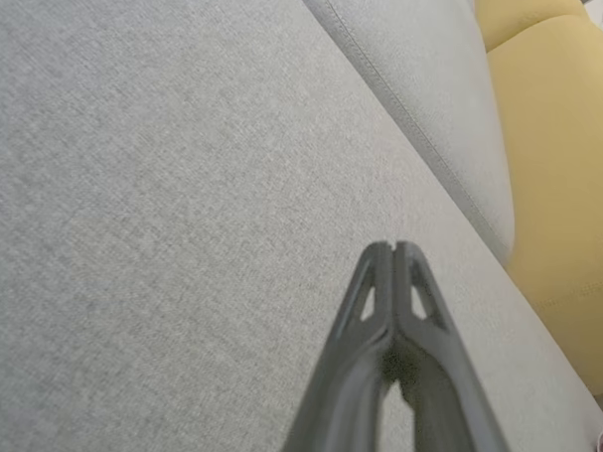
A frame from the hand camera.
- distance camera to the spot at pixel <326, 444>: 60 millimetres
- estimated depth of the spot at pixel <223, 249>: 211 millimetres
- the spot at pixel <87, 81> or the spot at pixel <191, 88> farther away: the spot at pixel <191, 88>
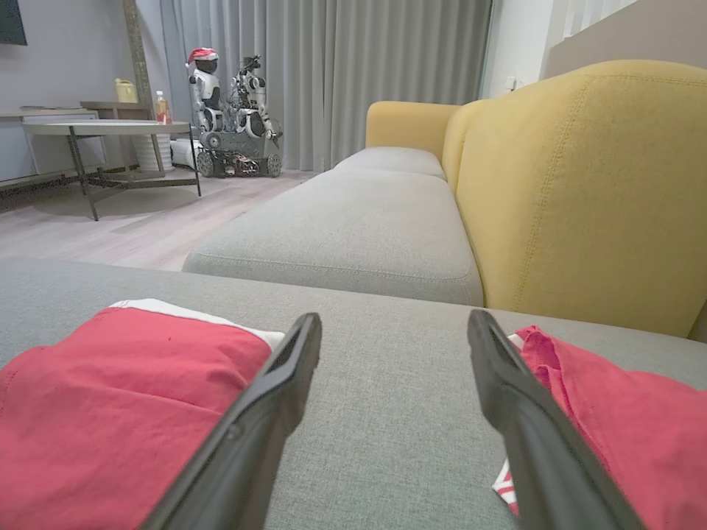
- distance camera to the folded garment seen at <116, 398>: 195 millimetres
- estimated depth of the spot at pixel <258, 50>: 3609 millimetres
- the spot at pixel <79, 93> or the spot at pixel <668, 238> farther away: the spot at pixel <79, 93>
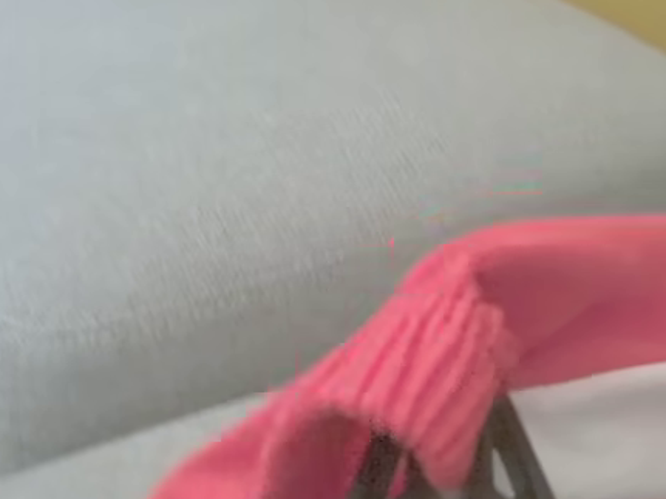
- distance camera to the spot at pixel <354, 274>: 424 millimetres
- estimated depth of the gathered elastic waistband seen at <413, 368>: 83 millimetres
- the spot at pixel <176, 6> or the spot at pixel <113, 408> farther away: the spot at pixel <176, 6>
